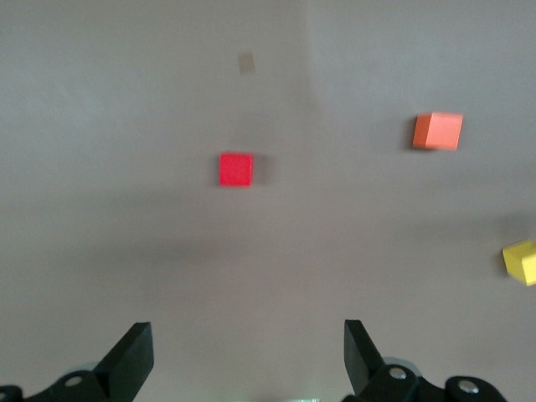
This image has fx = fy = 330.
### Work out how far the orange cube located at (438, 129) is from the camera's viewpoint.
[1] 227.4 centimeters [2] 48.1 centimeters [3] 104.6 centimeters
[2] 48.1 centimeters

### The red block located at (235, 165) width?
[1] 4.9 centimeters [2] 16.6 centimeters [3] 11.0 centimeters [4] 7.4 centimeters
[1] 4.9 centimeters

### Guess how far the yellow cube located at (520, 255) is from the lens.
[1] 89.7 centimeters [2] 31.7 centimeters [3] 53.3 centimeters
[3] 53.3 centimeters

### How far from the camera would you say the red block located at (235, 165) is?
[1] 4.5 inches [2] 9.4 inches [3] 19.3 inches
[3] 19.3 inches

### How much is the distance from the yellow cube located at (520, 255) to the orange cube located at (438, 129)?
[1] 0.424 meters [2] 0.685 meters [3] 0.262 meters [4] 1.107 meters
[3] 0.262 meters

